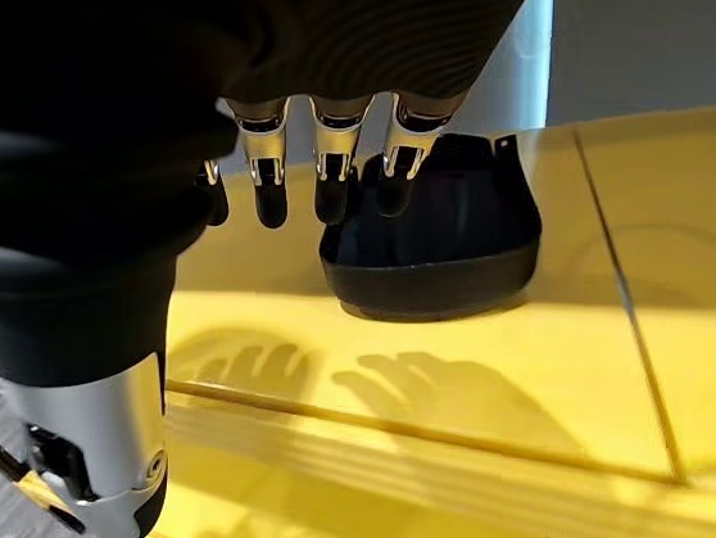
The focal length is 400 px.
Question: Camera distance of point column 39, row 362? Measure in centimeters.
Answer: 5.5cm.

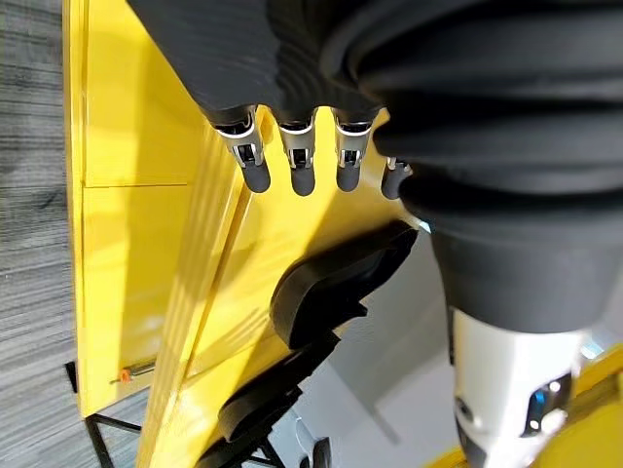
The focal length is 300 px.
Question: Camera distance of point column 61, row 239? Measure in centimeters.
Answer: 76.7cm.

